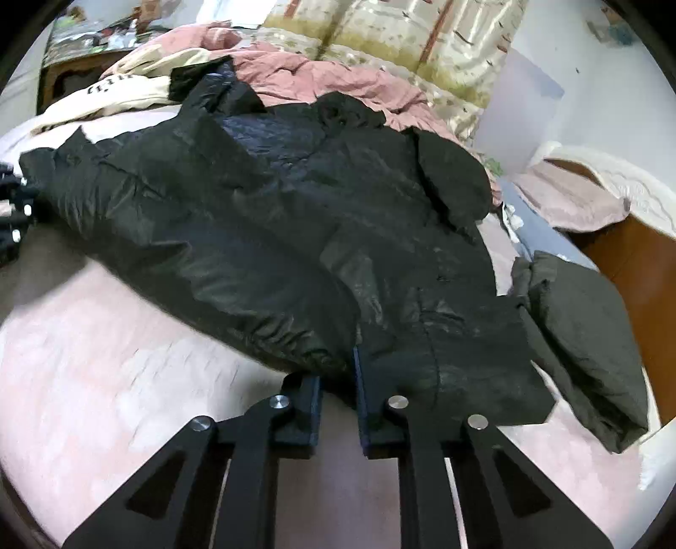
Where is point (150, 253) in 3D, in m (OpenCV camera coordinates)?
(-0.093, -0.015, 0.104)

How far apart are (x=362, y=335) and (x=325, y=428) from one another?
0.051 metres

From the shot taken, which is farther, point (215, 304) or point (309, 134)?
point (309, 134)

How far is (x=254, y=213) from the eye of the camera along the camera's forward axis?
0.627ft

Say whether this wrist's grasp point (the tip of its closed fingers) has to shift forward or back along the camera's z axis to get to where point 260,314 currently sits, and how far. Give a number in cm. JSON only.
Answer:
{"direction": "back", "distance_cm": 2.2}

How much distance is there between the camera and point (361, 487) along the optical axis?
93 millimetres

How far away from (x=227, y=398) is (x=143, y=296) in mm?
78

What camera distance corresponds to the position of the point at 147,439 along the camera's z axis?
0.075m

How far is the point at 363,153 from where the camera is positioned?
1.324 feet

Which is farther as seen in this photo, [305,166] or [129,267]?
[305,166]

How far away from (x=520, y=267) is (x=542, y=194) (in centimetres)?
46.2

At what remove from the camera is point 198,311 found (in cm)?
11.0

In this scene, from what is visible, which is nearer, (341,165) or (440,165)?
(341,165)

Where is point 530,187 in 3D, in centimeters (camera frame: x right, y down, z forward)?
(62.1, -31.0, 62.4)

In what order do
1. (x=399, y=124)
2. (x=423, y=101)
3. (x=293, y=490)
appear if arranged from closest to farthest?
(x=293, y=490) < (x=399, y=124) < (x=423, y=101)

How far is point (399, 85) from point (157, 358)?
87.5cm

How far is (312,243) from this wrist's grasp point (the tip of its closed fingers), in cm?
9.3

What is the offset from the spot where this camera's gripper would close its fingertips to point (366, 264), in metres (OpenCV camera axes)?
(0.020, -0.050, 0.057)

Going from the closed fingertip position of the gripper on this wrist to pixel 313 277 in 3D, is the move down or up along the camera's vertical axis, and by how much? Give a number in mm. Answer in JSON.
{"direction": "up", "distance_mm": 40}

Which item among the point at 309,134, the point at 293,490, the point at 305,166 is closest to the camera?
the point at 293,490

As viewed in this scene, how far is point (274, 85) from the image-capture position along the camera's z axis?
0.533m

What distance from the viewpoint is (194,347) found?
0.380ft

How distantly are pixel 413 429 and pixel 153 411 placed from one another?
0.109 m

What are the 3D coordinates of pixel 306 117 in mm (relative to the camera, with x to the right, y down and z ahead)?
(-60, -321, 424)

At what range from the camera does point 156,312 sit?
11.8 centimetres

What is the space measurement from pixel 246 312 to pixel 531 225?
65.1 cm

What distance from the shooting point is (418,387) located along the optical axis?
11.6 cm
